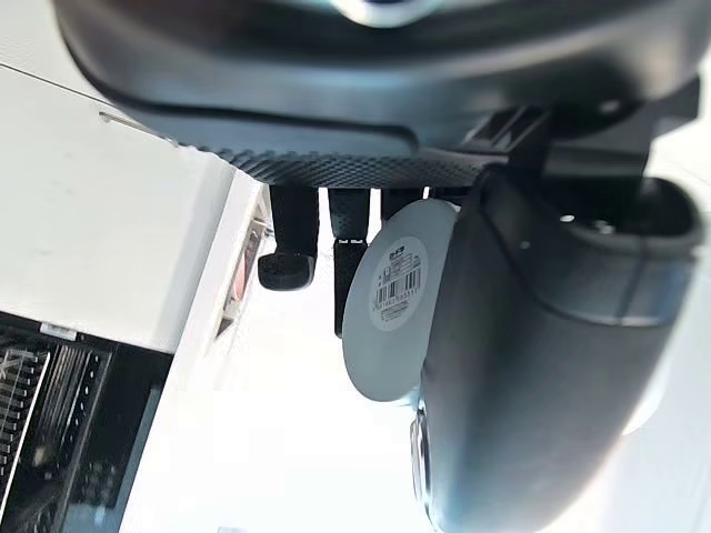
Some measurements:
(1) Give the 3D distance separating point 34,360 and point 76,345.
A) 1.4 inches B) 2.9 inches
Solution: B
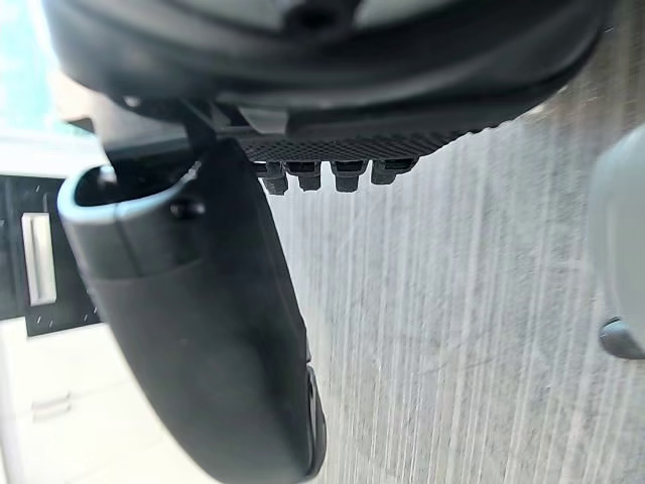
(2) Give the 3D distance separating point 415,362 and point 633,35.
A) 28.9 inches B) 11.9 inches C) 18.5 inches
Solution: A
